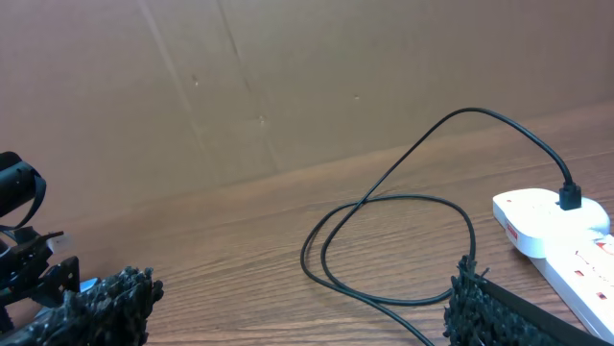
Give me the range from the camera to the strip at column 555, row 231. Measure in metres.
Around 0.259 metres.
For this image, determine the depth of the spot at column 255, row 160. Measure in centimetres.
Around 66.6 centimetres.
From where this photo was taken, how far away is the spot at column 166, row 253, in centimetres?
Around 51.0 centimetres.
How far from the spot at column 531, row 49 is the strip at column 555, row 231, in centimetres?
Around 40.2 centimetres.
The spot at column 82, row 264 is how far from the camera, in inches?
Around 22.0 inches.
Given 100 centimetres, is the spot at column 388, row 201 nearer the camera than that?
Yep.
